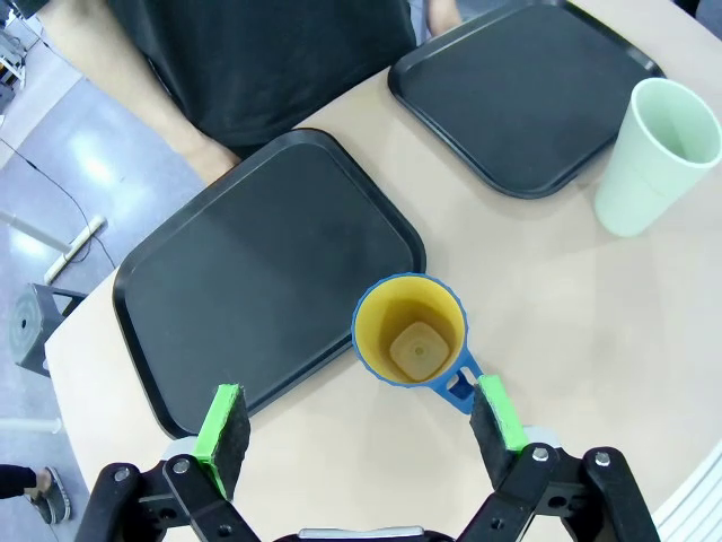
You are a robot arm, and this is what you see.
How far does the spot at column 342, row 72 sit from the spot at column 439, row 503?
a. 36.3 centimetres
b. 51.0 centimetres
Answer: b
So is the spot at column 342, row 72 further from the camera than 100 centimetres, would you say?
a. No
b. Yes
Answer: a
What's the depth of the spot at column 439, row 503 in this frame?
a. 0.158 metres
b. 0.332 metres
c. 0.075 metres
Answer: b
